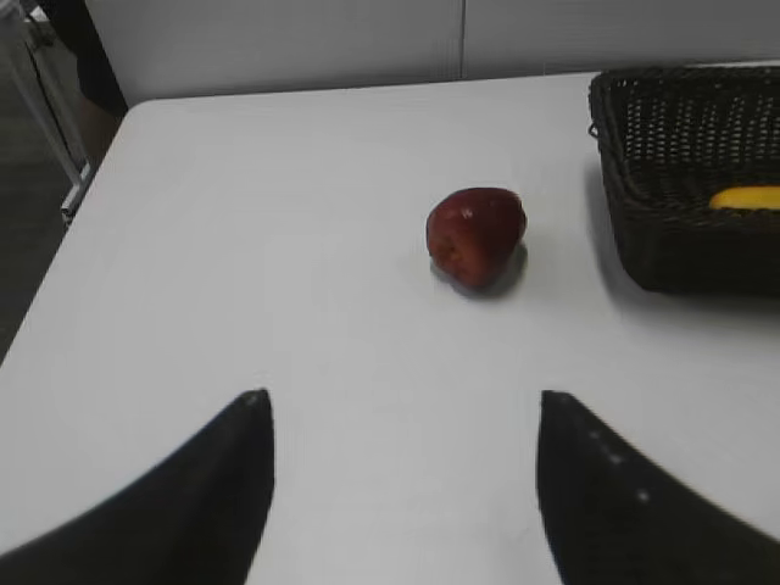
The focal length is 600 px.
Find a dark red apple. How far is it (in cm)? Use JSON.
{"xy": [475, 235], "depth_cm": 42.6}
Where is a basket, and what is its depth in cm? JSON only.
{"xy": [683, 244], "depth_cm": 40.5}
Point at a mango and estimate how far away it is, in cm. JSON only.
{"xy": [746, 199], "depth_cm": 46.0}
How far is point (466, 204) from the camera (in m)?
0.433
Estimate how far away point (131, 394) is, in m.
0.425
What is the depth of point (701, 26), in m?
0.689
